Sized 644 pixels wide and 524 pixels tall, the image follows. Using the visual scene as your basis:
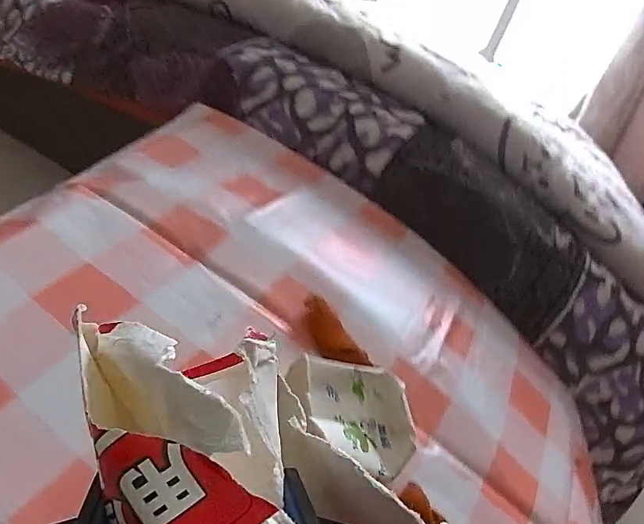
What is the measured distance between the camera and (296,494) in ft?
0.31

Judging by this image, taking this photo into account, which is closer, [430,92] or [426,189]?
[426,189]

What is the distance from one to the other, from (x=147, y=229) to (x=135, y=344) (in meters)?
0.31

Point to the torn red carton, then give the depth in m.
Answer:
(184, 515), 0.079 m

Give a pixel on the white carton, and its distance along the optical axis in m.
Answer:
[351, 426], 0.286 m

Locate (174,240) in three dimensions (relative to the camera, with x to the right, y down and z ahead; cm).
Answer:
(-12.0, -2.0, 38.5)

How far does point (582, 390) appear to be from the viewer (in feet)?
1.72

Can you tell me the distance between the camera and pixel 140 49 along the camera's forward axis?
0.64 m

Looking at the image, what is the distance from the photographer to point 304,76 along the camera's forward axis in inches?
24.11

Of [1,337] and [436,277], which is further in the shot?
[436,277]

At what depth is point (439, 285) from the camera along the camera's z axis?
1.638ft

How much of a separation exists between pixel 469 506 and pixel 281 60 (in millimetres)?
574

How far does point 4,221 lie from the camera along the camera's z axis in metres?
0.34

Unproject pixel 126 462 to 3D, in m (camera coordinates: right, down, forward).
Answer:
(-0.039, 0.040, 0.085)

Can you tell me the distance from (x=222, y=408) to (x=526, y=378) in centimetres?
44.1

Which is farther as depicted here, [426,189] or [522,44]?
[522,44]

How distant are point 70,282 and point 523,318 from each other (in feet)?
1.59

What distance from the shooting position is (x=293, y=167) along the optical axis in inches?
22.02

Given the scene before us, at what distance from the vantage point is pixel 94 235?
1.158 feet
